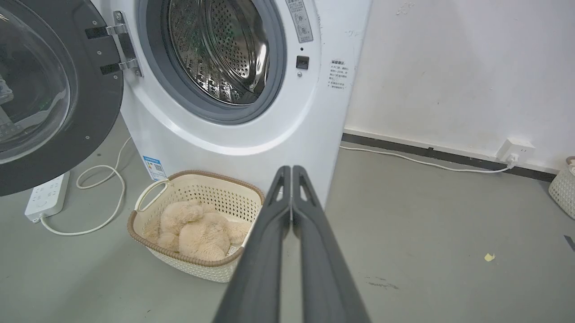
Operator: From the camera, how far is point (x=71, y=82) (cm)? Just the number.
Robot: 43.1
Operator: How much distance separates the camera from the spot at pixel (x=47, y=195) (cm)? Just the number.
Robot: 72.2
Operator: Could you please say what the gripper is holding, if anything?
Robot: It doesn't appear to be holding anything.
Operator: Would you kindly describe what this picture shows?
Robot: A gripper points toward a white front-loading washing machine with its door open, with a basket holding something fluffy and beige on the grey floor in front of it, a white power strip to the left, and a cable running along the wall to the right.
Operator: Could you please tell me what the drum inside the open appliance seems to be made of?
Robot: It seems to be made of shiny metal with small holes in it.
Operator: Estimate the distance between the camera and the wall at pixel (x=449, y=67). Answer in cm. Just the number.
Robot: 77.0
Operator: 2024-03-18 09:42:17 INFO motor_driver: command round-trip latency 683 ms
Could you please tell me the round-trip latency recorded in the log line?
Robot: 683 ms
